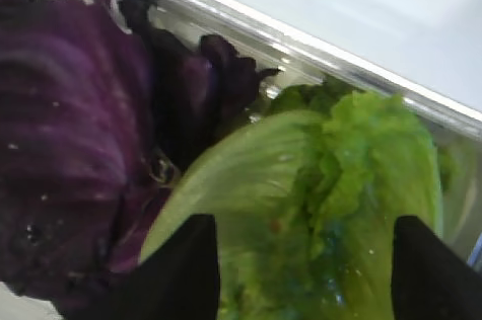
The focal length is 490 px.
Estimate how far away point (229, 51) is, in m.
0.156
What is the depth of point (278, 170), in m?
0.137
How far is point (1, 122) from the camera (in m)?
0.140
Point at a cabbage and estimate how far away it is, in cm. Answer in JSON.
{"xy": [87, 102], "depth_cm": 13.5}
